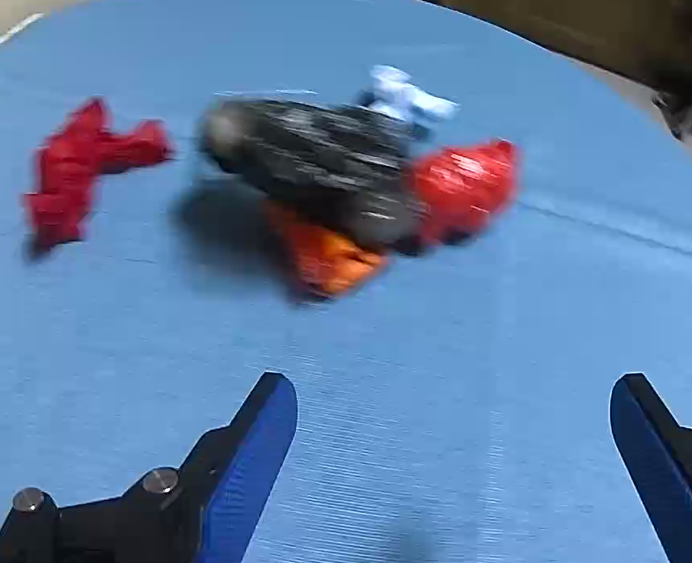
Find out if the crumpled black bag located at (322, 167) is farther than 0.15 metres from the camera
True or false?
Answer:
true
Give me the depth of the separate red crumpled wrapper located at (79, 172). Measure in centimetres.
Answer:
~25.8 centimetres
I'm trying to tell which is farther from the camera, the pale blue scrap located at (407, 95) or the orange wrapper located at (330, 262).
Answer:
the pale blue scrap
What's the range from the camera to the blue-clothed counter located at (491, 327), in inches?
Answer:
~9.7 inches
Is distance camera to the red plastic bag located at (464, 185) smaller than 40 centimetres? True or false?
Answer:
true
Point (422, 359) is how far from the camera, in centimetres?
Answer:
~23.1 centimetres
